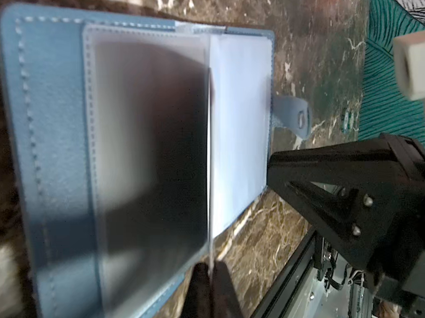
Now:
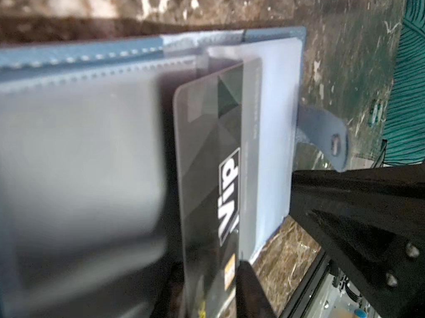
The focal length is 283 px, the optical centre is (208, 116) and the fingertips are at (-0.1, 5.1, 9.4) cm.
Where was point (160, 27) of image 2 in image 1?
[168, 18]
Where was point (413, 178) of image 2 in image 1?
[366, 147]
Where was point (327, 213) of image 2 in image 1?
[302, 185]
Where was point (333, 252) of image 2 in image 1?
[310, 217]
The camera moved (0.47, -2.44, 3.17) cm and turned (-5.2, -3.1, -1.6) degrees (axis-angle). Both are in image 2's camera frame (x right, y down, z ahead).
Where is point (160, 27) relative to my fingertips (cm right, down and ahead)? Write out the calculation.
Same point in image 1: (168, 18)
Lens distortion: small, but non-square pixels can throw off triangulation
Depth by eye ≈ 8.0 cm
Right of the camera ≈ -1.4 cm
Down from the camera ≈ -2.3 cm
From the fingertips = (right, down, depth) − fingertips = (-1.4, -2.3, 8.0) − (-0.1, 5.1, 9.4) = (-1.3, -7.4, -1.4) cm
If I closed now, would that point be between the fingertips? no
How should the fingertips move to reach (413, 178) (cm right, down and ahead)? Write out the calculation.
Same point in image 1: (366, 147)
Lens distortion: small
Corrected for the turn = (366, 147) rotated by (5.2, 3.1, 1.6) degrees = (385, 126)
Shift in y = 126 − 178 = -52 px
Pixels from centre = 126 − 116 = 10 px
Depth = (focal length × move down − pixels from centre × move ahead) / shift = (283 × (-2.44) − 10 × 3.17) / (-52) = (-690.52 − 31.7) / (-52) = -722.22 / (-52) = 13.9 cm
Right of the camera = (x − centre x) × depth / focal length = (413 − 208) × 13.9 / 283 = 10.1 cm
Down from the camera = (y − centre y) × depth / focal length = (178 − 116) × 13.9 / 283 = 3.0 cm
From the fingertips = (right, down, depth) − fingertips = (10.1, 3.0, 13.9) − (-0.1, 5.1, 9.4) = (10.2, -2.1, 4.5) cm
If I closed now, would that point be between the fingertips? no
